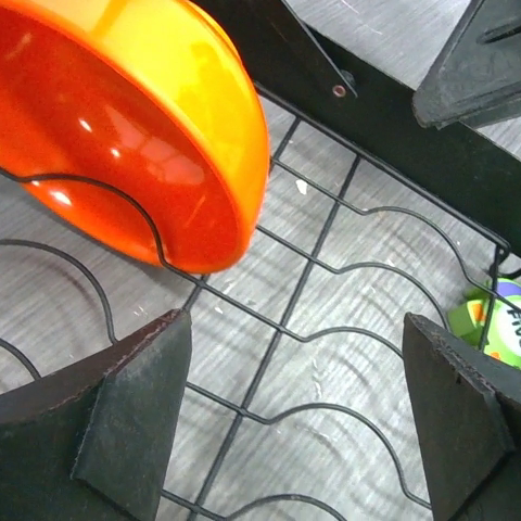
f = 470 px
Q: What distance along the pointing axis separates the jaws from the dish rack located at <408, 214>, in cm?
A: 11.0cm
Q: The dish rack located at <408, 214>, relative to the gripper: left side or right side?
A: right
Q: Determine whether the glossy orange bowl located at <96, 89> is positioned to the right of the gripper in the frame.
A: nope
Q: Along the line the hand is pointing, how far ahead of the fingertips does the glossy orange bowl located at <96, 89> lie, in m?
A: 0.076m
